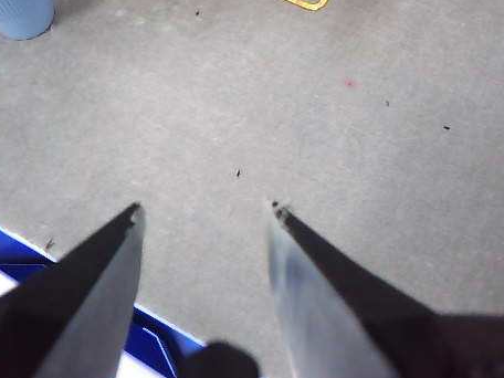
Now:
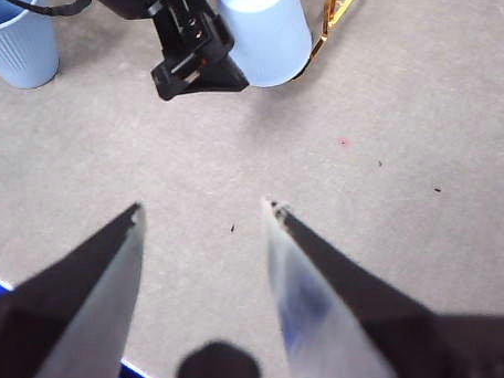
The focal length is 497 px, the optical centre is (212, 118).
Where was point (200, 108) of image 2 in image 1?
[202, 54]
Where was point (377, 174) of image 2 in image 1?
[384, 113]
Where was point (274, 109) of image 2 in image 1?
[278, 53]
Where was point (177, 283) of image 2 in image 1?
[185, 228]
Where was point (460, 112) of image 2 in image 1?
[470, 47]
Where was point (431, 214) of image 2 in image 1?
[440, 152]
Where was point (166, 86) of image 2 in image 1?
moved
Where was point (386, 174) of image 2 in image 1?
[394, 113]
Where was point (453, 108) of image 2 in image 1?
[463, 44]
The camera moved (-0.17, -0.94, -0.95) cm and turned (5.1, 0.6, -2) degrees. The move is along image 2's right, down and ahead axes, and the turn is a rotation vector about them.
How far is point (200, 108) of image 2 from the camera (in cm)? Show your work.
Same point in image 1: (202, 54)
Lens distortion: small
Corrected for the turn = (202, 54) rotated by (-5.1, -0.6, 2) degrees = (198, 98)
Disparity in y = 98 - 108 = -10 px
Pixels from centre = 98 - 118 = -20 px
Depth = (focal length * move down - pixels from centre * move ahead) / disparity = (497 * (-0.94) - (-20) * (-0.95)) / (-10) = (-467.18 - 19) / (-10) = -486.18 / (-10) = 48.6 cm
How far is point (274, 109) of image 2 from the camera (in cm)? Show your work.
Same point in image 1: (278, 53)
Lens distortion: small
Corrected for the turn = (278, 53) rotated by (-5.1, -0.6, 2) degrees = (274, 100)
Disparity in y = 100 - 109 = -9 px, too small to triangulate
Estimated depth ~ 47.8 cm
